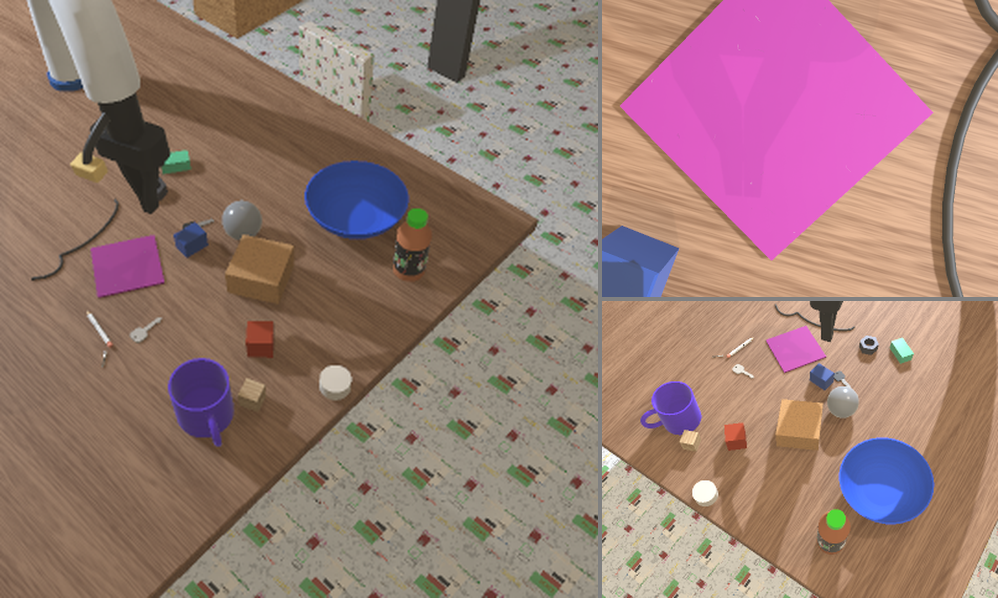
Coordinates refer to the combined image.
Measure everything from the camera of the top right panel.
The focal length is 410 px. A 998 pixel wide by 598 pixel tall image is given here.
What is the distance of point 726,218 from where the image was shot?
0.21 metres

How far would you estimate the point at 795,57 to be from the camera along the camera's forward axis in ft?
0.64

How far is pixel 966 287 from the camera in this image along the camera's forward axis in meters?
0.21

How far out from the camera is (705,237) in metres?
0.21

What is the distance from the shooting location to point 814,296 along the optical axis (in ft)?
0.69

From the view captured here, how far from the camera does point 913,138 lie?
20.3 cm

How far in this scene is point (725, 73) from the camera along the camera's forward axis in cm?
19.5

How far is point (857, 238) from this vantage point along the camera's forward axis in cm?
20.8

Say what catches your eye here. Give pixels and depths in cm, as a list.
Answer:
- block (619,291): 17.5 cm
- tile (775,105): 19.7 cm
